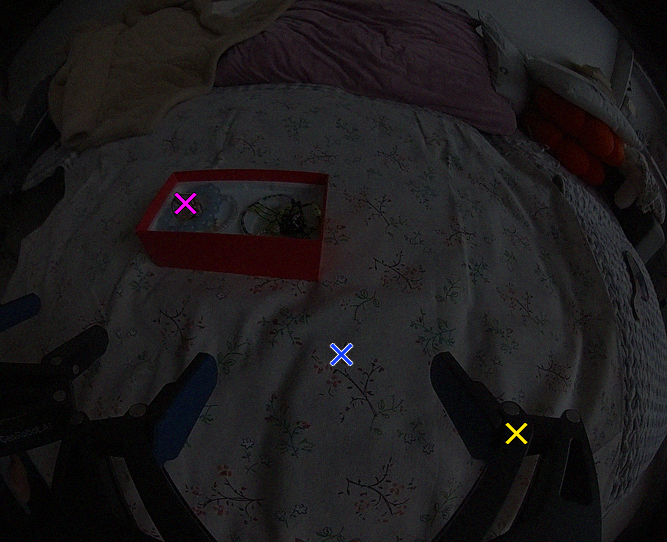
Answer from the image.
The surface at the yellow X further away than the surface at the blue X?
No

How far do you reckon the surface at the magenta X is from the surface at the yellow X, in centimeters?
29.2

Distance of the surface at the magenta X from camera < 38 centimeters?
Yes

